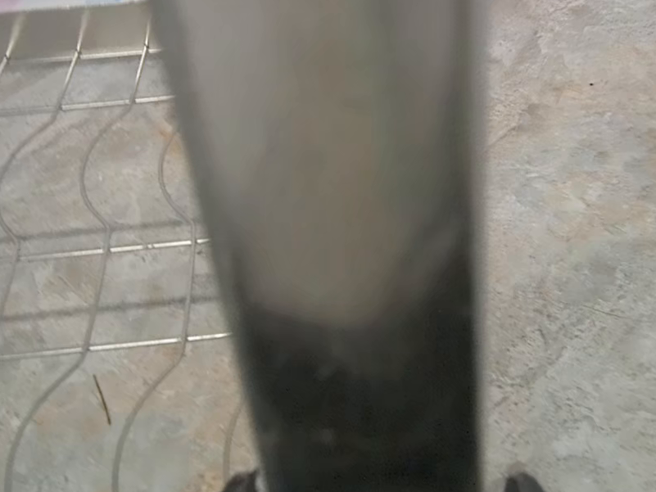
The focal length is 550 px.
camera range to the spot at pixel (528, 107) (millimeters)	311
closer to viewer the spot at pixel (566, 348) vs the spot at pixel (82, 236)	spot at pixel (566, 348)
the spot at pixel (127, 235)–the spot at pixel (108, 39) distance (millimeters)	152
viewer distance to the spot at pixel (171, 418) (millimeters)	253
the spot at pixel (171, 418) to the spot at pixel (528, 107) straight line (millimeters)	242
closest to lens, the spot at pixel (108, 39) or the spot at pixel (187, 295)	spot at pixel (187, 295)
